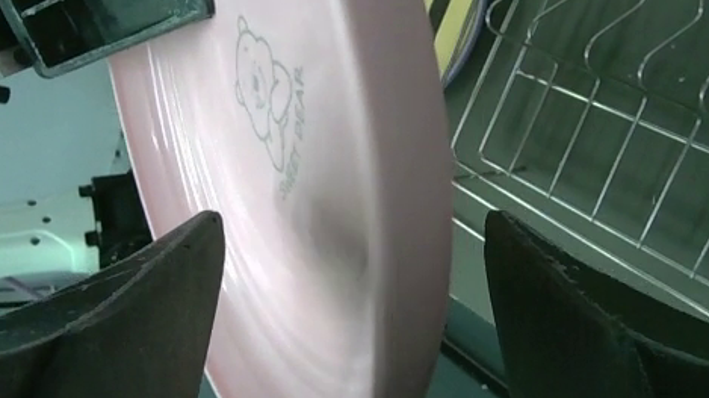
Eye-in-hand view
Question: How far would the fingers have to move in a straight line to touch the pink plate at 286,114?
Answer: Approximately 3.4 centimetres

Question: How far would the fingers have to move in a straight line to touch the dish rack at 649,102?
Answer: Approximately 27.1 centimetres

